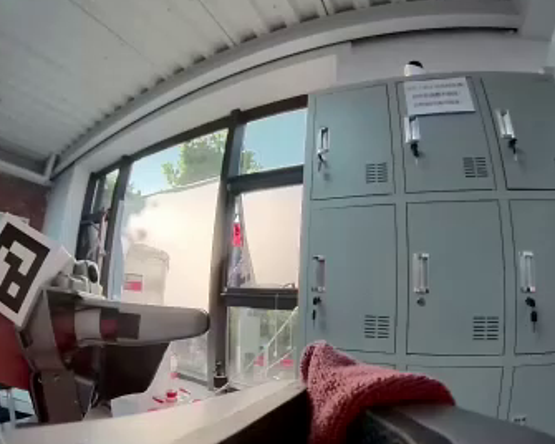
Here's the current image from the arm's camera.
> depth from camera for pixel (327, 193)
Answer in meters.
0.776m
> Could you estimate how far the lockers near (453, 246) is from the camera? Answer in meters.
0.561m
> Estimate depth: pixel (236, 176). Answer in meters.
1.960m
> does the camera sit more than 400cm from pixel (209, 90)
No
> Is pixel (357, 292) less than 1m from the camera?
Yes
